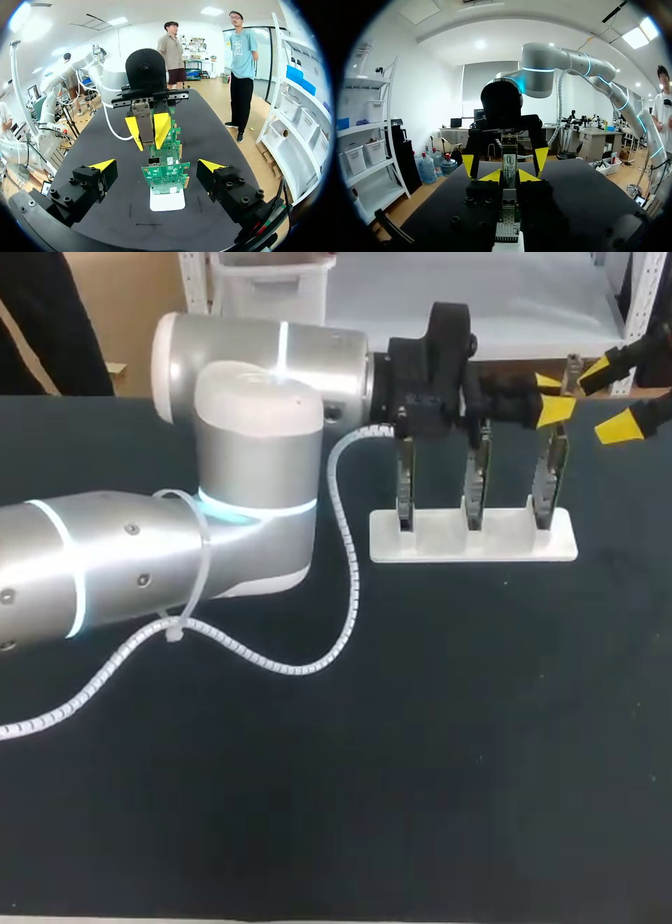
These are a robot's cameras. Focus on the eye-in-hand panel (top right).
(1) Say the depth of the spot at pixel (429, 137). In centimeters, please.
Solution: Close to 190.9 centimeters.
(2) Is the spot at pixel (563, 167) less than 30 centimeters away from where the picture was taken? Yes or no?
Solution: No.
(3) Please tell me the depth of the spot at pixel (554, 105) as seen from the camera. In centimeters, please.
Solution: 280.0 centimeters.
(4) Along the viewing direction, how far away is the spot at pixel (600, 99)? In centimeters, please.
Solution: That's 227.9 centimeters.
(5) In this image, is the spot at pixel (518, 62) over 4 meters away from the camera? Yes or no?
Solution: No.
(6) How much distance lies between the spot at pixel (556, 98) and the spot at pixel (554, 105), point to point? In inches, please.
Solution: Around 8.0 inches, point to point.
